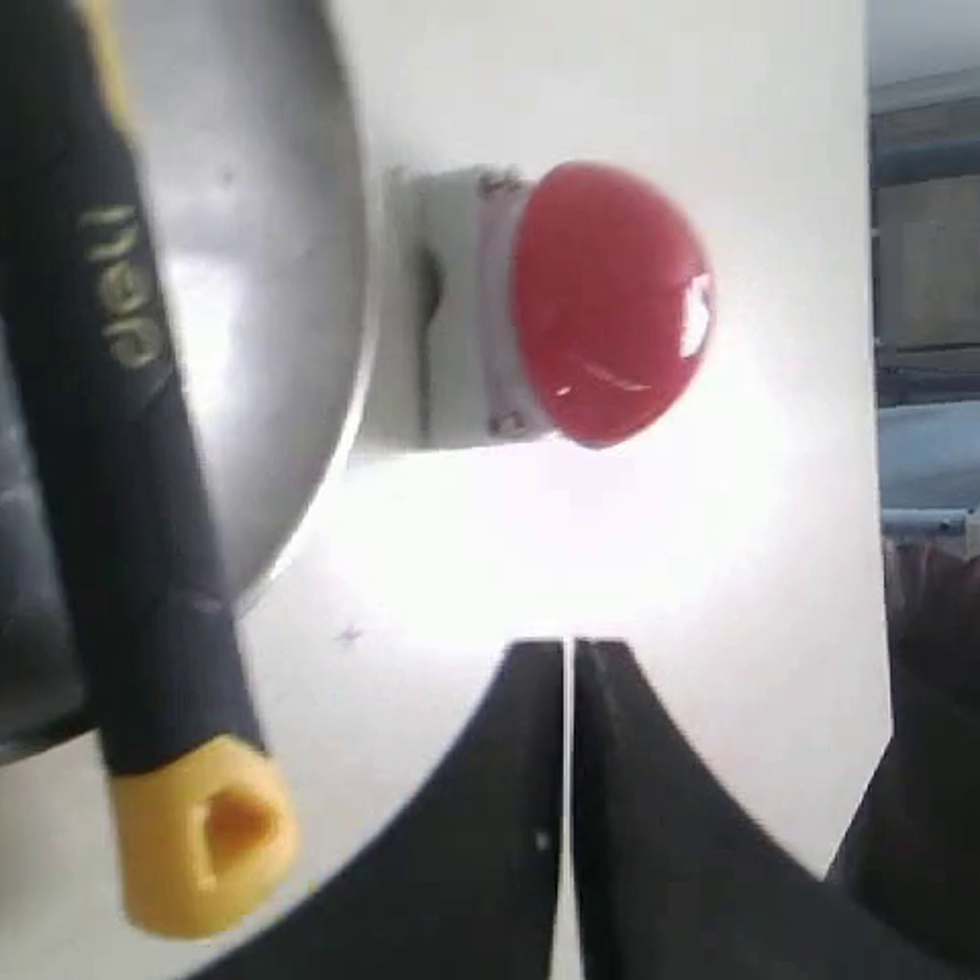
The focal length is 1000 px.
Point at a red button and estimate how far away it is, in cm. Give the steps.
Position in the image: (613, 284)
Opposite edges: (613, 168), (613, 442)
Size in the image = 442 - 168 = 274 px
Actual size ≈ 8.3 cm
Depth = focal length × actual size / size in the image = 1000 × 8.3 / 274 = 30.3 cm
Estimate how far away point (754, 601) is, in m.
0.598
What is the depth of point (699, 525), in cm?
52.0
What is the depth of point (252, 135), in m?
0.238
